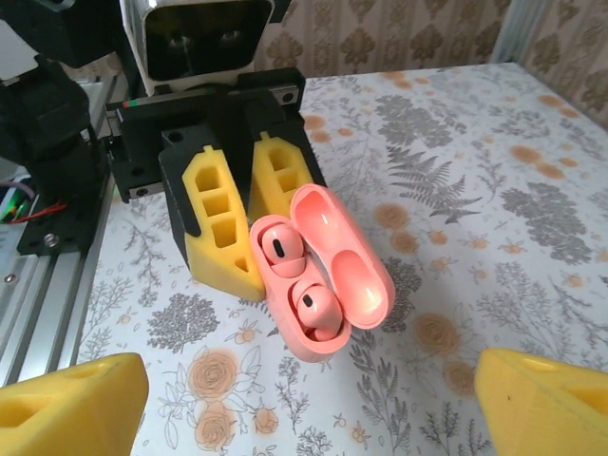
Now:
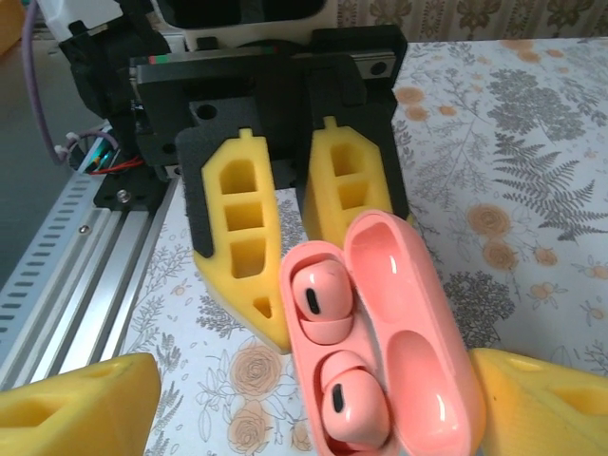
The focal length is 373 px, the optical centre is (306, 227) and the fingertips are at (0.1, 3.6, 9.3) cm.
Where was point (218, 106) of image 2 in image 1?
[183, 132]
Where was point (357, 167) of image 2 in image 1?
[287, 164]
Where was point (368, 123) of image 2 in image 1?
[290, 134]
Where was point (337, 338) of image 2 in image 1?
[298, 272]
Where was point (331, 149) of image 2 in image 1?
[268, 153]
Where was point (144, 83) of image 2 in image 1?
[125, 120]
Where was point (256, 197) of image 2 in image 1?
[223, 191]
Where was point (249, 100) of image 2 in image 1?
[205, 125]
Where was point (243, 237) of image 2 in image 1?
[219, 219]
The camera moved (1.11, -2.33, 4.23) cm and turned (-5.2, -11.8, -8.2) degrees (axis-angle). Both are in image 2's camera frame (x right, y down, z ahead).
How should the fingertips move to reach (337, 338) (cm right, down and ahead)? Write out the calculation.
In image 1: (298, 272)
Lens distortion: small
Corrected for the turn = (298, 272) rotated by (5.2, 11.8, 8.2) degrees = (371, 242)
Disparity in y = 242 - 338 = -96 px
Pixels from centre = 242 - 227 = 15 px
Depth = (focal length * move down - pixels from centre * move ahead) / disparity = (373 * (-2.33) - 15 * 4.23) / (-96) = (-869.09 - 63.45) / (-96) = -932.54 / (-96) = 9.7 cm
Right of the camera = (x - centre x) * depth / focal length = (337 - 306) * 9.7 / 373 = 0.8 cm
Down from the camera = (y - centre y) * depth / focal length = (338 - 227) * 9.7 / 373 = 2.9 cm
Offset = (right, down, depth) - fingertips = (0.8, 2.9, 9.7) - (0.1, 3.6, 9.3) = (0.7, -0.7, 0.4) cm
Would closing now pinch that exact spot? maybe
